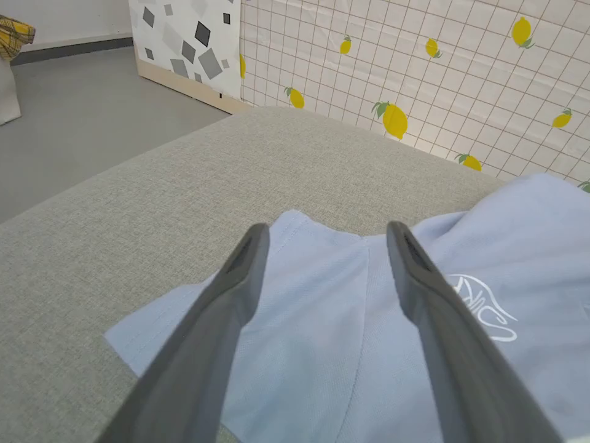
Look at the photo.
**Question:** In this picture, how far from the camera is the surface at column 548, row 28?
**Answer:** 58.8 cm

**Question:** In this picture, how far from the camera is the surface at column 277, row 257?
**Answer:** 21.6 cm

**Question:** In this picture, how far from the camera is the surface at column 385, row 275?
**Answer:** 20.8 cm

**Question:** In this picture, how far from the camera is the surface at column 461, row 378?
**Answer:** 5.6 cm

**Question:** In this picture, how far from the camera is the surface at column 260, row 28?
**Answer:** 93.1 cm

